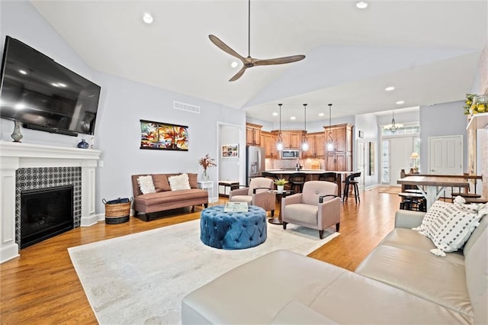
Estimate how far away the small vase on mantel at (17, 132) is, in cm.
299.0
